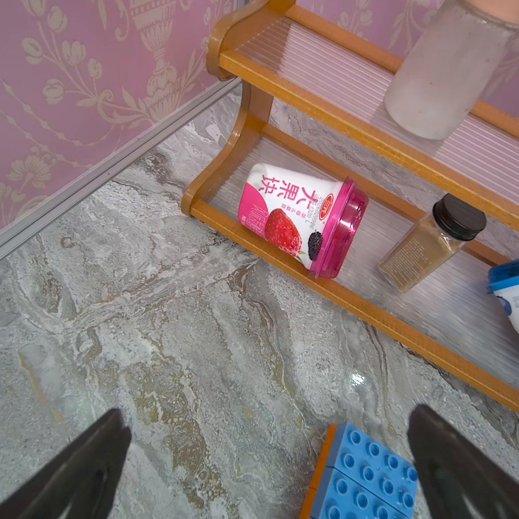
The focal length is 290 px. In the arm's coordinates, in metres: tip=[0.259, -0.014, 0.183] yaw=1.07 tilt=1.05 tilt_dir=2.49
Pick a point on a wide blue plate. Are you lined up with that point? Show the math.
Wide blue plate: pixel (366, 480)
Going straight down, the gripper lands at: (216, 438)
Error right in the image: about 0.104 m
Error up in the image: about -0.026 m
Image right, in the arm's axes = (cos(yaw), sin(yaw)) = (cos(1.07), sin(1.07)) = (0.480, 0.877)
Image up, in the arm's axes = (-sin(yaw), cos(yaw)) = (-0.877, 0.480)
Move = error right * image right + error up * image up = 0.104 * (0.480, 0.877) + (-0.026) * (-0.877, 0.480) = (0.073, 0.079) m
Goal = tip + move = (0.259, -0.014) + (0.073, 0.079) = (0.332, 0.065) m
Distance to move = sqrt(0.073^2 + 0.079^2) = 0.108 m
Lined up (within 0.02 m)? 0.108 >= 0.02, so no
